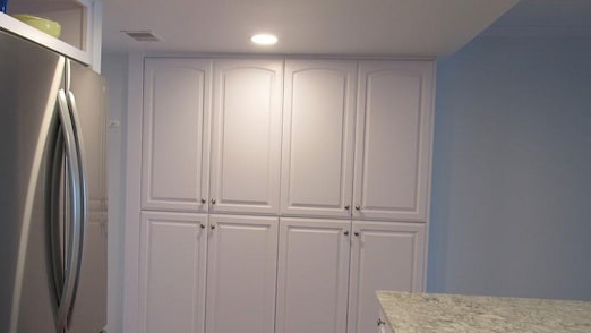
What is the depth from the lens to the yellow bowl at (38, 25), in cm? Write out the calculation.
Edges: (14, 15), (60, 36)
Physical size across the line of sight ≈ 17.6 cm
Size in pixels = √((60 − 14)² + (36 − 15)²) = 51 px
Focal length ≈ 470 px
Depth = focal length × physical size ÷ size in pixels = 470 × 17.6 ÷ 51 = 162.2 cm
